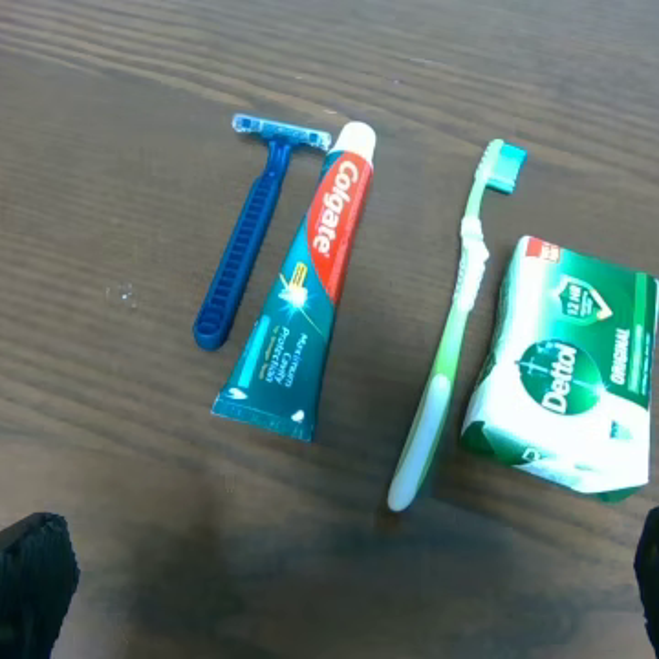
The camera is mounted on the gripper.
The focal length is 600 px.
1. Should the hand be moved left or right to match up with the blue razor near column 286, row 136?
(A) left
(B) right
A
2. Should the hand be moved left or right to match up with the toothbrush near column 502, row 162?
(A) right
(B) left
A
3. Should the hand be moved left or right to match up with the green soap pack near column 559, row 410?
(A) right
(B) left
A
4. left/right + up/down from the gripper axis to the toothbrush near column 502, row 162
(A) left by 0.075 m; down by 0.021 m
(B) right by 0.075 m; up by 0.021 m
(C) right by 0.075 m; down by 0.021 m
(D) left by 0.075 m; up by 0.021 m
B
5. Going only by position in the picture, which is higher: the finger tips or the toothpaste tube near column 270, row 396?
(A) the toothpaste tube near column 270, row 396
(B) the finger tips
A
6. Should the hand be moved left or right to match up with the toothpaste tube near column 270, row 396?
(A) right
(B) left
B
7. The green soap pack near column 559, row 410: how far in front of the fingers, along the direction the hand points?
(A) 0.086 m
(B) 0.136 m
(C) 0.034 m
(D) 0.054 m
A
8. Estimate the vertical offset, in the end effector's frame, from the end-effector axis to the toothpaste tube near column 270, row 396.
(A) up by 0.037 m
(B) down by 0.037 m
B
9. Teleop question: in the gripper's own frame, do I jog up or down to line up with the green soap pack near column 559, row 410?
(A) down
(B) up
A
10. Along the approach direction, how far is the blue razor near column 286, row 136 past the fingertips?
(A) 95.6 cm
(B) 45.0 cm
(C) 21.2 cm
C
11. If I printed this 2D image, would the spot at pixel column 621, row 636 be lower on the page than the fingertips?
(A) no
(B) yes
B
